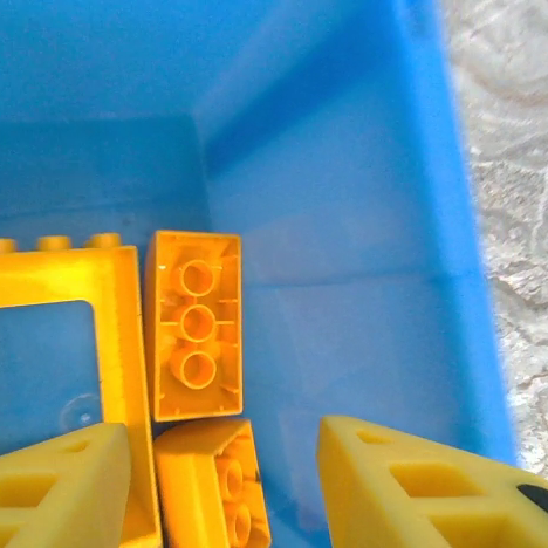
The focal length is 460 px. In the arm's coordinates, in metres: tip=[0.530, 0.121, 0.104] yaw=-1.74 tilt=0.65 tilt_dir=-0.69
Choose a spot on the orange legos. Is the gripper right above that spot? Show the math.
Orange legos: pixel (194, 326)
Going straight down, the gripper lands at: (155, 394)
Error right in the image: about 0.015 m
Error up in the image: about 0.022 m
Image right, in the arm's axes = (cos(yaw), sin(yaw)) = (cos(-1.74), sin(-1.74)) = (-0.168, -0.986)
Image up, in the arm's axes = (-sin(yaw), cos(yaw)) = (0.986, -0.168)
Move = error right * image right + error up * image up = 0.015 * (-0.168, -0.986) + 0.022 * (0.986, -0.168) = (0.019, -0.018) m
Goal = tip + move = (0.530, 0.121) + (0.019, -0.018) = (0.549, 0.103) m
Length of the move = sqrt(0.019^2 + (-0.018)^2) = 0.026 m
Lined up (within 0.02 m)? 0.026 >= 0.02, so no
